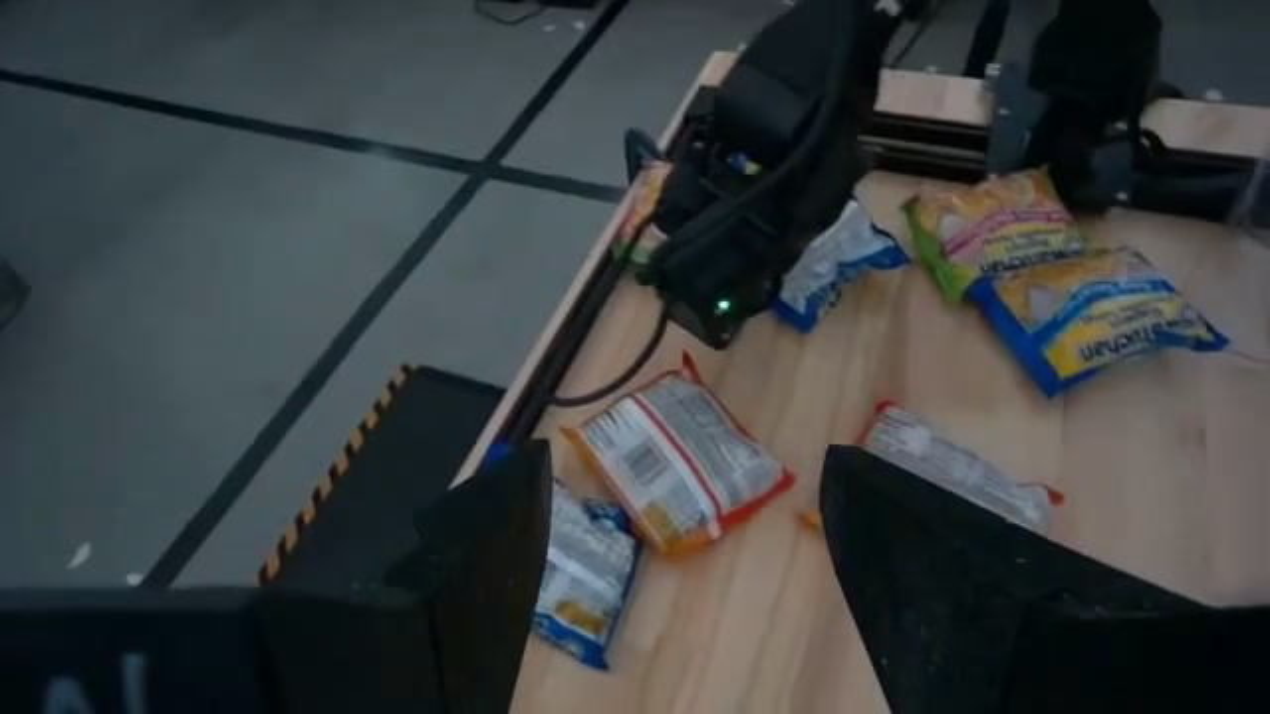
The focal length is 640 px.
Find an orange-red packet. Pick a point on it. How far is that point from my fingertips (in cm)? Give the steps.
Where the fingertips would meet: at (699, 474), depth ~ 11.0 cm
Orange-red packet: at (681, 463), depth ~ 44.6 cm
Ahead = object depth - fingertip depth = 44.6 - 11.0 = 33.6 cm
Right of the fingertips ~ 1.9 cm
Down from the fingertips ~ 5.1 cm
Straight-line distance = sqrt(ahead**2 + right**2 + down**2) = sqrt(33.6**2 + 1.9**2 + 5.1**2) = 34.0 cm
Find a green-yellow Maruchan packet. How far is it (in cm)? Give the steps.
Location: (995, 227)
Edges: (919, 255), (1060, 201)
Apparent size = sqrt((1060 - 919)**2 + (255 - 201)**2) = 151 px
Real size ~ 13.1 cm
Distance from the camera = focal length * real size / apparent size = 640 * 13.1 / 151 = 55.5 cm
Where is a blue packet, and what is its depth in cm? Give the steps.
Location: (854, 248)
Edges: (790, 324), (880, 230)
Apparent size = sqrt((880 - 790)**2 + (324 - 230)**2) = 130 px
Real size ~ 11.5 cm
Distance from the camera = focal length * real size / apparent size = 640 * 11.5 / 130 = 56.6 cm
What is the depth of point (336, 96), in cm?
242.2
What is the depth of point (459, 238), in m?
1.888
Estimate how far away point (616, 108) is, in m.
2.181
